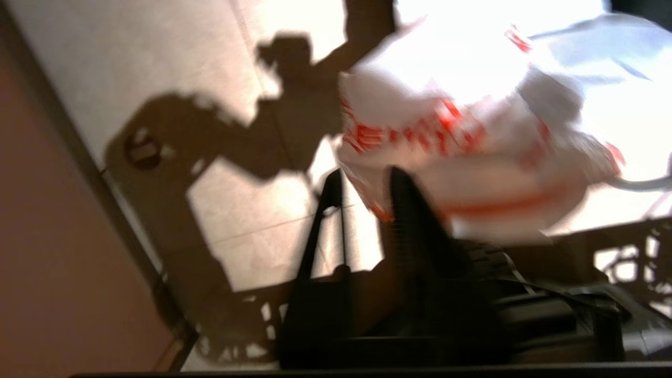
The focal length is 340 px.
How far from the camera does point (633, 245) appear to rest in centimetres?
56.7

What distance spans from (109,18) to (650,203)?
2.877 ft

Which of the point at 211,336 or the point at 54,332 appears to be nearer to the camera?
the point at 54,332

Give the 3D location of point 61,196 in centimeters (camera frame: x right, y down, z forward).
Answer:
(-40.6, 0.3, 50.6)

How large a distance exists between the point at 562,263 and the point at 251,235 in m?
0.544

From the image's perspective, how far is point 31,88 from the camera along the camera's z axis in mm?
500

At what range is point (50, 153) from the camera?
0.505 meters

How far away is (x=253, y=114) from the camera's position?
522 millimetres

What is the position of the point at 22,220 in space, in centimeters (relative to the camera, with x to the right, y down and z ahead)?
(-41.1, 3.5, 44.8)

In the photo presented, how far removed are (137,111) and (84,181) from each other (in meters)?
0.146

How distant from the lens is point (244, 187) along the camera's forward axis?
1.846 ft

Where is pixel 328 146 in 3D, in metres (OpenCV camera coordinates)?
(-0.009, -0.075, 0.541)

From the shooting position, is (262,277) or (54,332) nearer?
(54,332)

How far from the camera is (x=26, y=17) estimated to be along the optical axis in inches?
19.20

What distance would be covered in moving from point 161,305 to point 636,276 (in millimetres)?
834

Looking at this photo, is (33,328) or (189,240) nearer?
(33,328)

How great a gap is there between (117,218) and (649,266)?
0.905 meters

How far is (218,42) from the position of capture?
1.604ft

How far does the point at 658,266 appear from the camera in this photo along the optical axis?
0.570m

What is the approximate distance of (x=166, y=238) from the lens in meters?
0.599

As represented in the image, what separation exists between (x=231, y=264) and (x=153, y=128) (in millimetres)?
262
